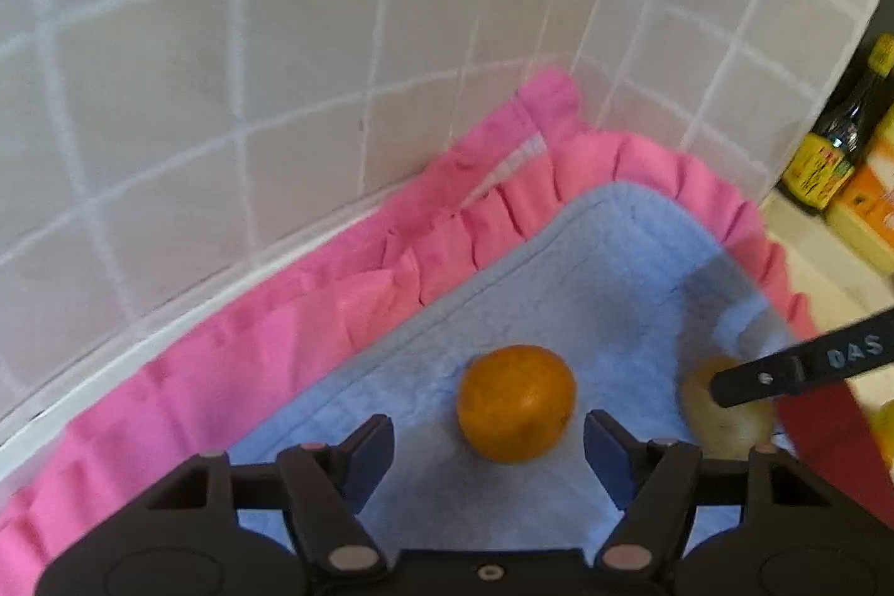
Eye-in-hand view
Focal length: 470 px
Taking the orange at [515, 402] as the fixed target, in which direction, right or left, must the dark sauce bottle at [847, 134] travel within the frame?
left
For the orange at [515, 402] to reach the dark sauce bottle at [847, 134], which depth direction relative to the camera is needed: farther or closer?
farther
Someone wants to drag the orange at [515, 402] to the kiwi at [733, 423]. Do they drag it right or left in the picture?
right
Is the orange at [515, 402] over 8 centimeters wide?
no
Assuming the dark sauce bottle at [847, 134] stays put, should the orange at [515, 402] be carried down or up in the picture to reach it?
up
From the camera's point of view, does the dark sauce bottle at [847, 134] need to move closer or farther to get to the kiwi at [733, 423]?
closer
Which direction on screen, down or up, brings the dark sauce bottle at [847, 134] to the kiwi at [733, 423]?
down
